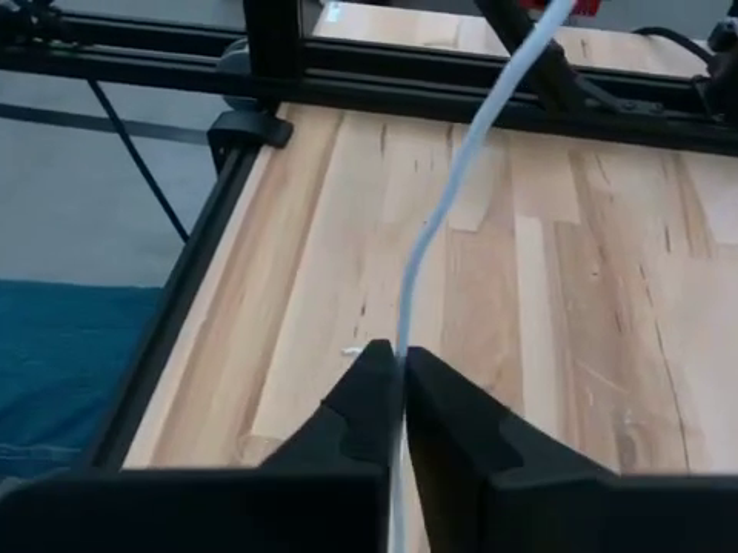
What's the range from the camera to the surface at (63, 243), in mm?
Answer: 1234 mm.
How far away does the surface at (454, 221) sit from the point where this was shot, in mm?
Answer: 327 mm.
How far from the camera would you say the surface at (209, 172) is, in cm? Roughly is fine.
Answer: 142 cm.
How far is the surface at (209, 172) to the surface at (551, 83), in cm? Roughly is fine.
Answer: 122 cm.
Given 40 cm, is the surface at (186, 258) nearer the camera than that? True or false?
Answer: True.
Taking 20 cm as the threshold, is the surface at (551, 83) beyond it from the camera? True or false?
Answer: True.
